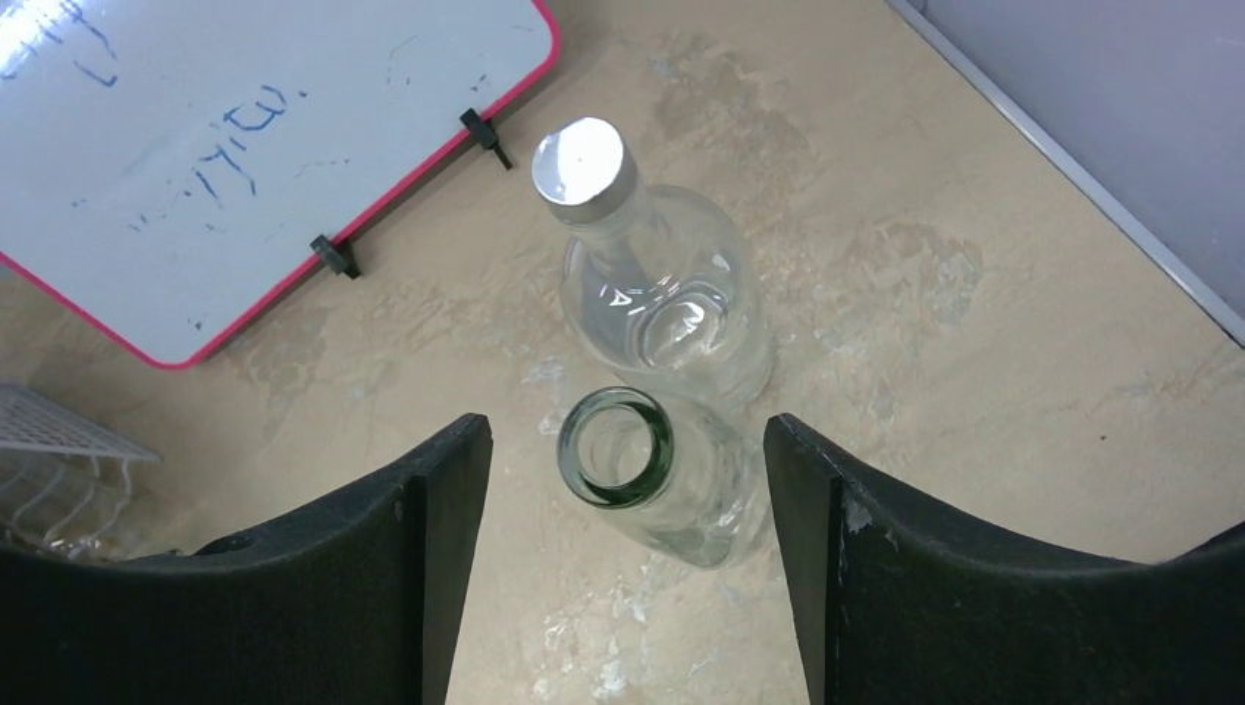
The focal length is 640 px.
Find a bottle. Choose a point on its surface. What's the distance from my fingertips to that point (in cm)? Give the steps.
Where the fingertips would meet: pixel (627, 428), depth ~ 15.0 cm
Bottle: pixel (659, 279), depth ~ 26.4 cm
Forward = object depth - fingertip depth = 26.4 - 15.0 = 11.4 cm
Right of the fingertips ~ 1.2 cm
Down from the fingertips ~ -5.0 cm
Distance = sqrt(forward**2 + right**2 + down**2) = sqrt(11.4**2 + 1.2**2 + (-5.0)**2) = 12.5 cm
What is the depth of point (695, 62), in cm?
48.3
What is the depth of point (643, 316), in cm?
27.8
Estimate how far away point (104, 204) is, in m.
0.451
